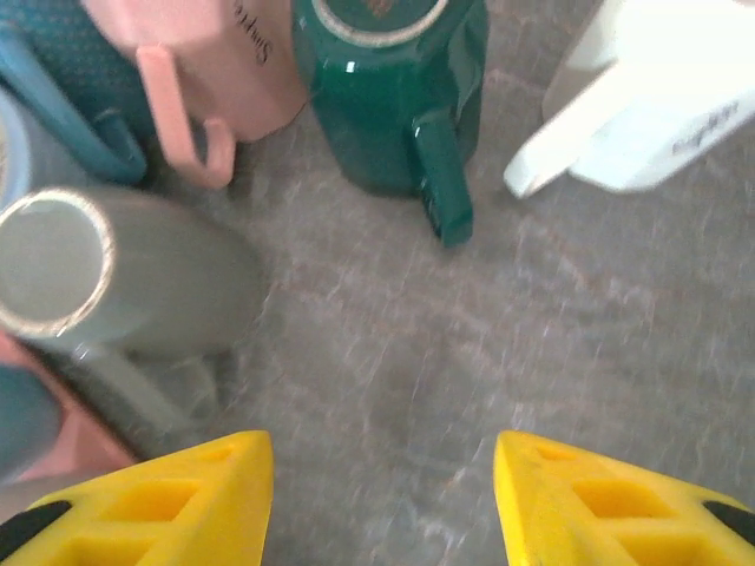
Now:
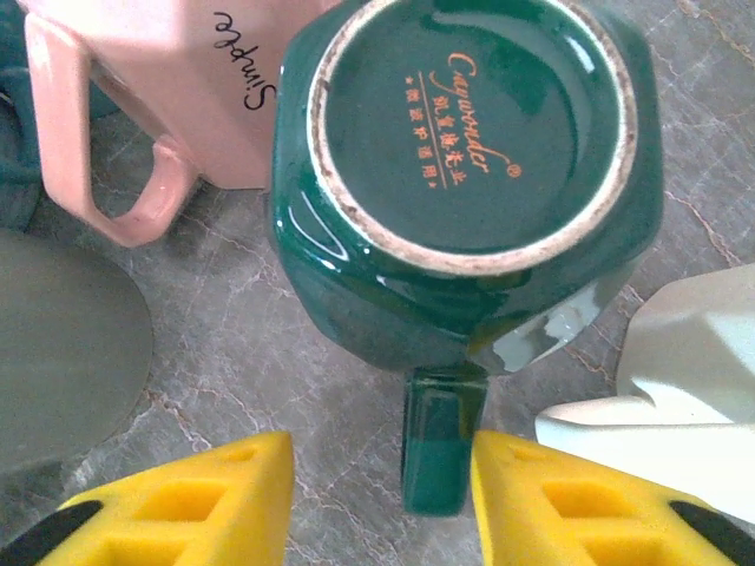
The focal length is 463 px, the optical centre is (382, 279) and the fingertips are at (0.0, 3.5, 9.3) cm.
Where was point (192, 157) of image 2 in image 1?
[231, 121]
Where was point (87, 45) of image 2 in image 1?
[173, 50]
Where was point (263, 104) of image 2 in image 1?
[266, 58]
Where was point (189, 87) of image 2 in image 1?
[227, 58]
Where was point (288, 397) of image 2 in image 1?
[352, 246]
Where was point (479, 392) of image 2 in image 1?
[447, 117]
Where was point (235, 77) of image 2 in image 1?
[249, 43]
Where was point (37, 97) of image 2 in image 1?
[151, 98]
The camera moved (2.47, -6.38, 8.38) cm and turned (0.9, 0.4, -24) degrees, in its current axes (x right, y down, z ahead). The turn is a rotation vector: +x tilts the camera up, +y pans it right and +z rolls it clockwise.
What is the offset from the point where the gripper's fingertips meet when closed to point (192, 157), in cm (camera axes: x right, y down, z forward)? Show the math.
In image 1: (231, 121)
Lens distortion: small
Corrected for the turn = (231, 121) rotated by (-0.9, -0.4, 24) degrees = (304, 81)
Disparity in x = 304 - 192 = 112 px
Pixels from centre = 304 - 382 = -78 px
Depth = (focal length × move right - pixels from centre × move ahead) / disparity = (463 × 2.47 - (-78) × 8.38) / 112 = (1143.61 - (-653.64)) / 112 = 1797.25 / 112 = 16.0 cm
Right of the camera = (x - centre x) × depth / focal length = (192 - 382) × 16.0 / 463 = -6.6 cm
Down from the camera = (y - centre y) × depth / focal length = (157 - 279) × 16.0 / 463 = -4.2 cm
From the fingertips = (right, down, depth) - fingertips = (-6.6, -4.2, 16.0) - (0.0, 3.5, 9.3) = (-6.6, -7.7, 6.7) cm
If I closed now, would that point be between the fingertips? no
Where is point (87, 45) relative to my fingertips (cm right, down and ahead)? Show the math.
In image 1: (173, 50)
Lens distortion: small
Corrected for the turn = (173, 50) rotated by (-0.9, -0.4, 24) degrees = (280, -7)
Disparity in x = 280 - 87 = 193 px
Pixels from centre = 280 - 382 = -102 px
Depth = (focal length × move right - pixels from centre × move ahead) / disparity = (463 × 2.47 - (-102) × 8.38) / 193 = (1143.61 - (-854.76)) / 193 = 1998.37 / 193 = 10.4 cm
Right of the camera = (x - centre x) × depth / focal length = (87 - 382) × 10.4 / 463 = -6.6 cm
Down from the camera = (y - centre y) × depth / focal length = (45 - 279) × 10.4 / 463 = -5.3 cm
From the fingertips = (right, down, depth) - fingertips = (-6.6, -5.3, 10.4) - (0.0, 3.5, 9.3) = (-6.6, -8.8, 1.1) cm
If I closed now, would that point be between the fingertips? no
